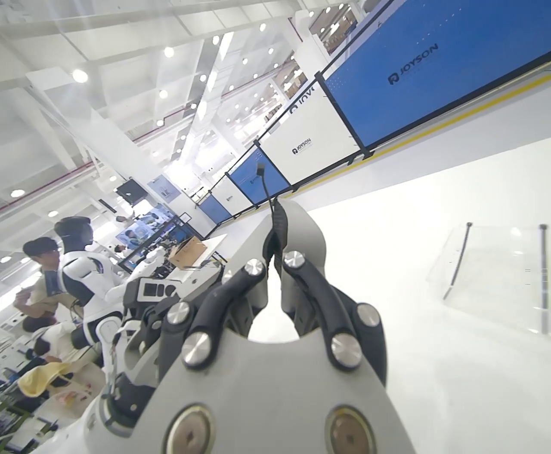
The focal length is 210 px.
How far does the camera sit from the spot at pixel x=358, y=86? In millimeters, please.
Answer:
1988
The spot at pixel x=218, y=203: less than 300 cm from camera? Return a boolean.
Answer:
False
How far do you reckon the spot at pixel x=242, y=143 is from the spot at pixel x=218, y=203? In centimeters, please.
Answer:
195.8
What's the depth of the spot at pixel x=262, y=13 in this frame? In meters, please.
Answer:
4.667
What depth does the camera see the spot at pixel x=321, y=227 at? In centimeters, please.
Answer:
57.6
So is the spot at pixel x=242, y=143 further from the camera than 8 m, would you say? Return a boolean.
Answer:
False
